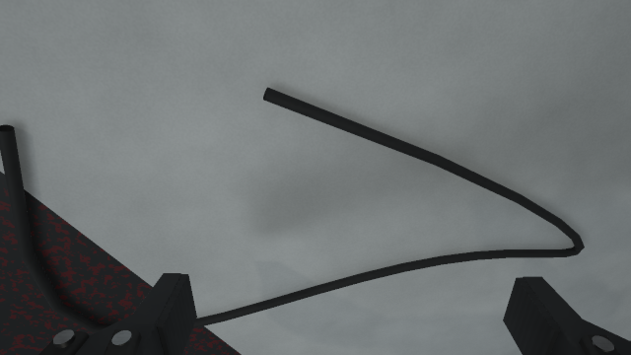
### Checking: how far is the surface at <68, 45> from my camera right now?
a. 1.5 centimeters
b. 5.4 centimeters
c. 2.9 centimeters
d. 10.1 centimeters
d. 10.1 centimeters

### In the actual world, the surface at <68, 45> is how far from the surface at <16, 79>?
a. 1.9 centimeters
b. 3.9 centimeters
a. 1.9 centimeters

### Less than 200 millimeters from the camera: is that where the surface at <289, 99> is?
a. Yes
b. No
a. Yes

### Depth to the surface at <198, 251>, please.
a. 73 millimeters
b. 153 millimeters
b. 153 millimeters

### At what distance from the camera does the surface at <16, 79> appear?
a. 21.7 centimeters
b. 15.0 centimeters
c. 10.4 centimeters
c. 10.4 centimeters

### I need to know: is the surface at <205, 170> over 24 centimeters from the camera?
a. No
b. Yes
a. No

